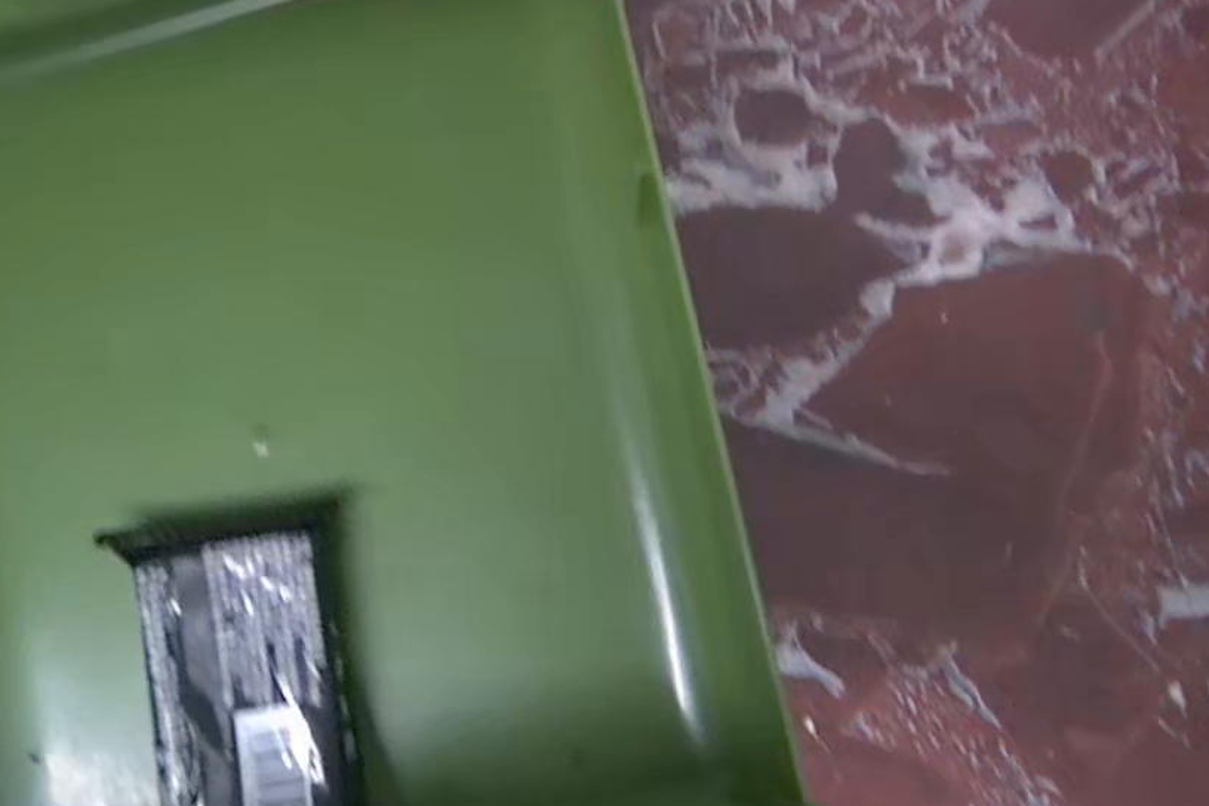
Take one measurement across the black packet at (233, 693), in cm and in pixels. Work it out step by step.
True size ≈ 4.3 cm
Opposite edges: (151, 710), (346, 672)
Size in the image = √((346 - 151)² + (710 - 672)²) = 199 px
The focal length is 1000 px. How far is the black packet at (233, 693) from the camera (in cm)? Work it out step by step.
Distance = focal length × true size / size in the image = 1000 × 4.3 / 199 = 21.6 cm
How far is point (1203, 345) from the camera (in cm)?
28.3
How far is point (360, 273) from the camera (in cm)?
23.2
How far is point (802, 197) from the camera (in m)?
0.309
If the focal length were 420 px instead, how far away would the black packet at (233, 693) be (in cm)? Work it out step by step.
Distance = focal length × true size / size in the image = 420 × 4.3 / 199 = 9.1 cm
